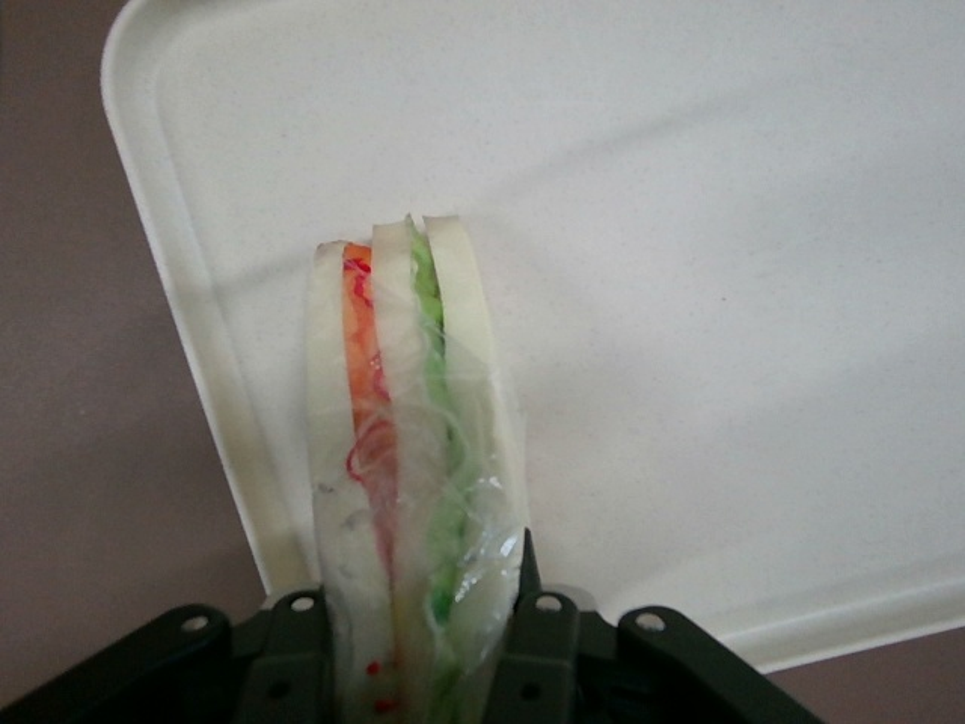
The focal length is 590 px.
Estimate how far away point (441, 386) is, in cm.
12.6
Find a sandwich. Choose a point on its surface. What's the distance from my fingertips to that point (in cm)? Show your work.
Where the fingertips would meet: at (443, 557), depth ~ 16.3 cm
Sandwich: at (404, 454), depth ~ 11.9 cm
Forward = object depth - fingertip depth = 11.9 - 16.3 = -4.4 cm
Right of the fingertips ~ -0.5 cm
Down from the fingertips ~ -3.5 cm
Total distance = sqrt(forward**2 + right**2 + down**2) = sqrt((-4.4)**2 + (-0.5)**2 + (-3.5)**2) = 5.6 cm
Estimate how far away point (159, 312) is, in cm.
19.8
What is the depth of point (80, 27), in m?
0.186
